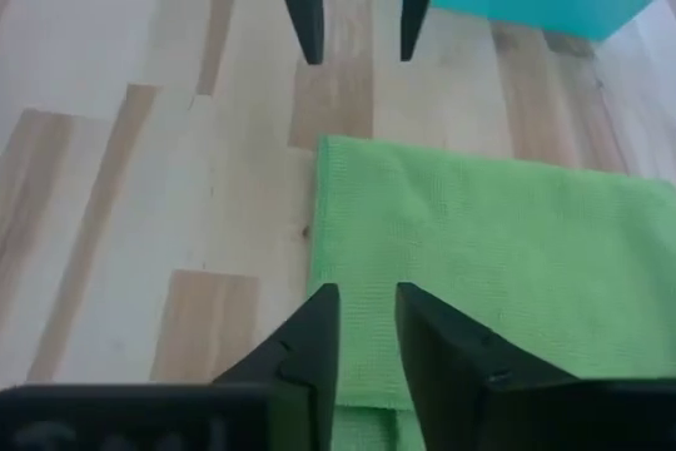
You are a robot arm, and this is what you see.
<question>Is the green towel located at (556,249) to your left, gripper-wise?</question>
<answer>nope</answer>
<question>In gripper-forward terms, how far away is the green towel from the tips, in mm? Leave out the unit.</question>
<answer>101</answer>
